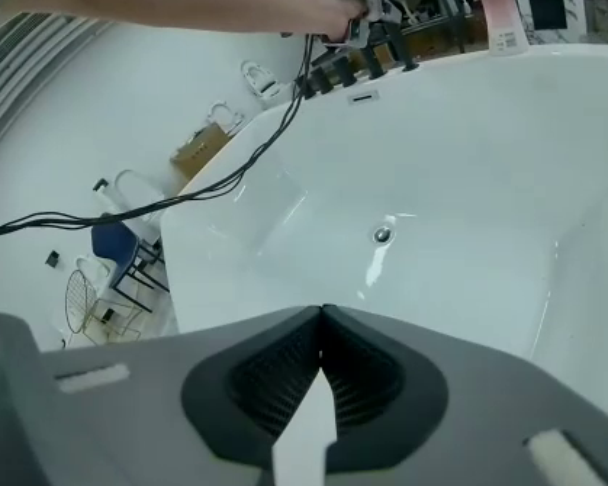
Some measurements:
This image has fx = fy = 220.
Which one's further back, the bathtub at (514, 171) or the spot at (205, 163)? the spot at (205, 163)
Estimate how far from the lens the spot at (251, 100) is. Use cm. around 277.5 cm
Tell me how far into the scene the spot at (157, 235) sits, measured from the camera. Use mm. around 2718 mm
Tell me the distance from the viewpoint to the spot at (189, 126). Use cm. around 246.7 cm
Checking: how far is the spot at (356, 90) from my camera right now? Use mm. around 514 mm
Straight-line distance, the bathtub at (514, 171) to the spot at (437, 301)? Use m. around 0.391 m
